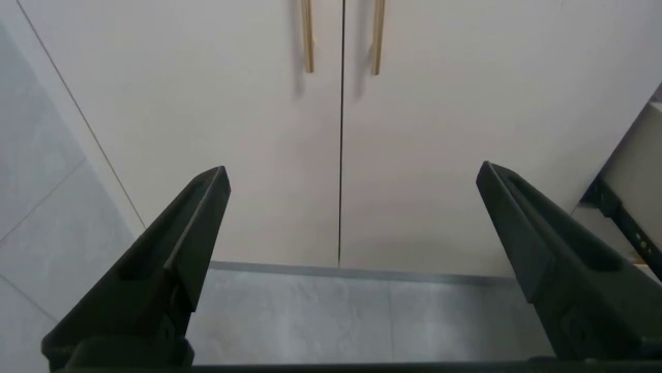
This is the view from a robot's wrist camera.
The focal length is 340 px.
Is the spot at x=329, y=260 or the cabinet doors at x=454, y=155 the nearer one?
the cabinet doors at x=454, y=155
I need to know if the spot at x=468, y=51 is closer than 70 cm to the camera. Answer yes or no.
yes
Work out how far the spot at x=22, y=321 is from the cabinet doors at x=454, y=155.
67.2 cm
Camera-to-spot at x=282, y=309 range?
75.7 cm
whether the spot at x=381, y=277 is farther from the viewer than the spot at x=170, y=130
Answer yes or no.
yes
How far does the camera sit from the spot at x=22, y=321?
48.6 cm
